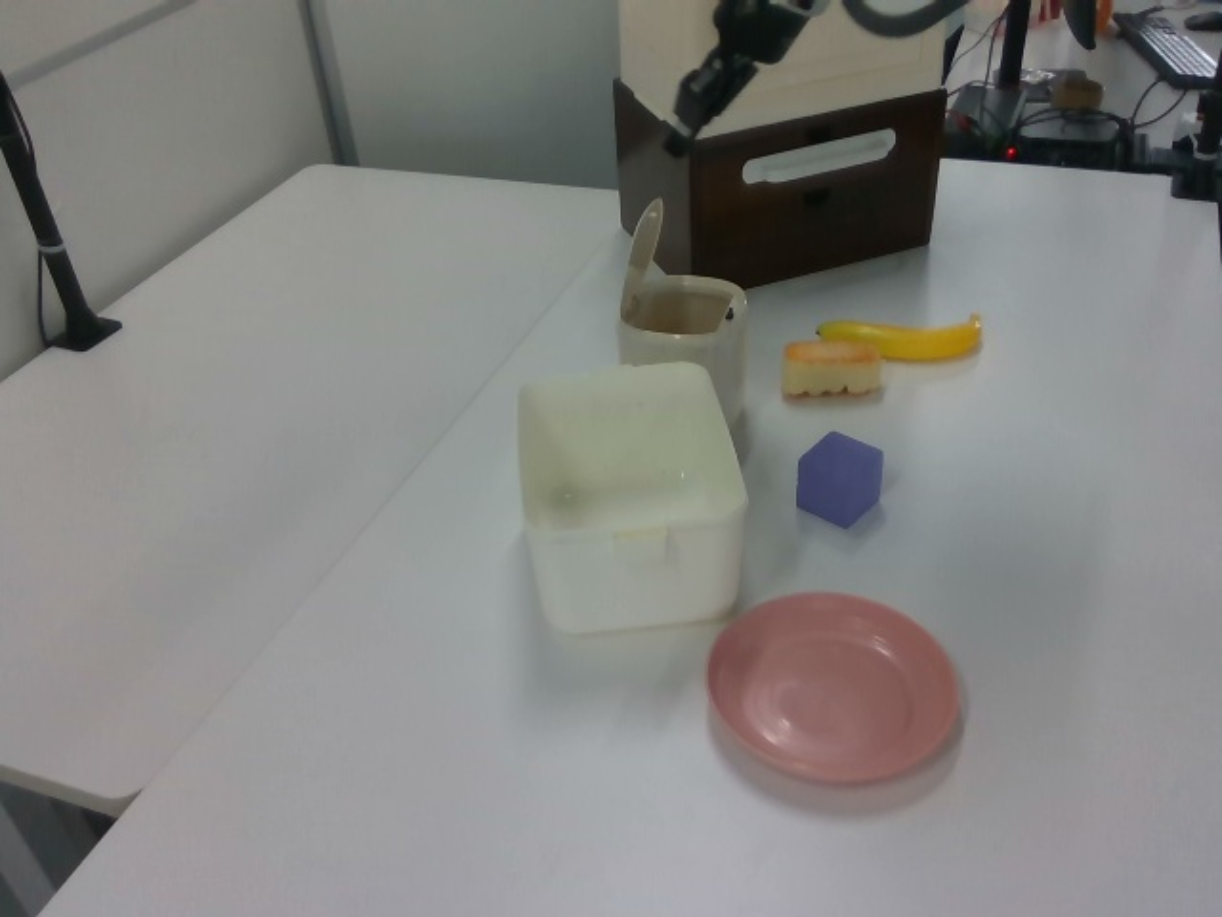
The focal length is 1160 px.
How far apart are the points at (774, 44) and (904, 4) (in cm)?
17.7
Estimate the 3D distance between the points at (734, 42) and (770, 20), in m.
0.037
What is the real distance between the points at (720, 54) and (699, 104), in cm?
4.5
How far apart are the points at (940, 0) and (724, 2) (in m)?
0.226
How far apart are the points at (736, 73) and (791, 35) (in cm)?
6.0
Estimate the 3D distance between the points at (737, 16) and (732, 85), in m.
0.065
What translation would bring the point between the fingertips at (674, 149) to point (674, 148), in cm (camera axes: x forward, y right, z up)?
-1.6, -0.1, -0.2
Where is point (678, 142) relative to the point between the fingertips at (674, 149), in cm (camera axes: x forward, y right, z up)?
-2.1, 0.2, 0.2
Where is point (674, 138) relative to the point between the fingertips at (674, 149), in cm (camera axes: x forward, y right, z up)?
-2.1, -0.1, 0.5
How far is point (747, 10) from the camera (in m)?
0.989
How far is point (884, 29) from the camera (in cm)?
87.3
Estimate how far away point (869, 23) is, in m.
0.876
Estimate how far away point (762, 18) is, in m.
0.985
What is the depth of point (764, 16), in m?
0.984
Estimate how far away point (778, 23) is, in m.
0.988
